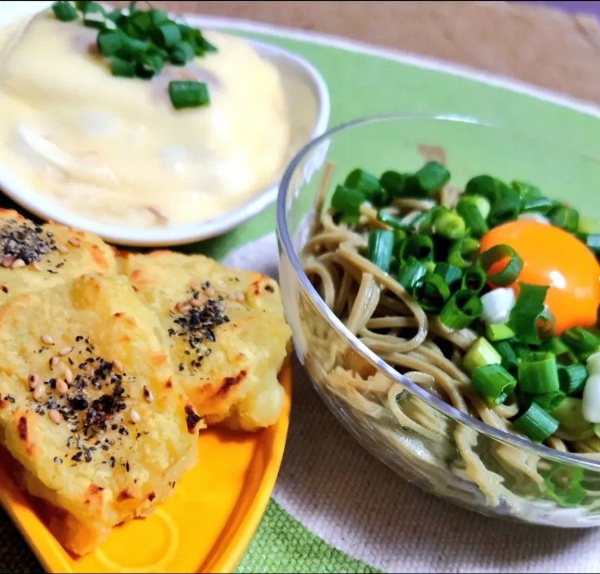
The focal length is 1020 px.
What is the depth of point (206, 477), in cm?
27.1
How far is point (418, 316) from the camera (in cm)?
32.0
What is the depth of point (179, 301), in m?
0.283
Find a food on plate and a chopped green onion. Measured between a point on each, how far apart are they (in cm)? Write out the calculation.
Food on plate: at (217, 334), depth ≈ 27.8 cm
Chopped green onion: at (528, 312), depth ≈ 31.3 cm
Gap in the image plane ≈ 9.3 cm
Depth gap = 31.3 - 27.8 = 3.5 cm
Distance = sqrt(gap in the image plane^2 + depth gap^2) = sqrt(9.3^2 + 3.5^2) = 9.9 cm
